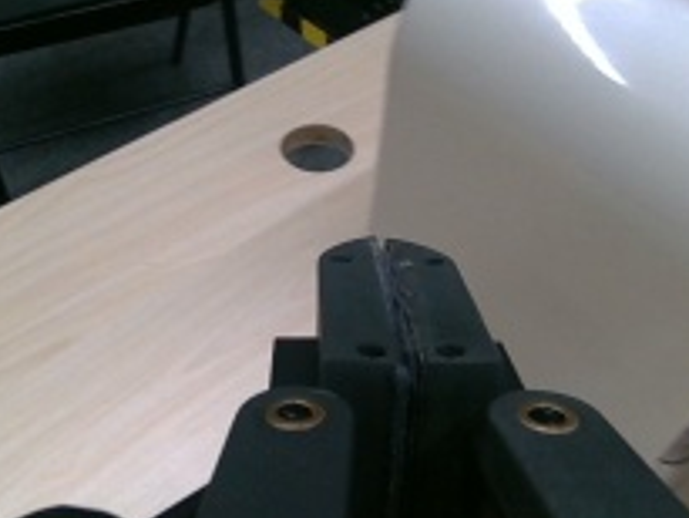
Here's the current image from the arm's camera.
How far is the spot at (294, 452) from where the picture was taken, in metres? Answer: About 0.067m.
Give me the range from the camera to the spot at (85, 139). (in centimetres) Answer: Its depth is about 139.1cm.
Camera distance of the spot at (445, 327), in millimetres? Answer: 89mm.
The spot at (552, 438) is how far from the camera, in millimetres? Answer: 71mm, roughly.
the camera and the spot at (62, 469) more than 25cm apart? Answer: yes
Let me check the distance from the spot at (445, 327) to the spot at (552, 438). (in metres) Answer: Looks like 0.022m.
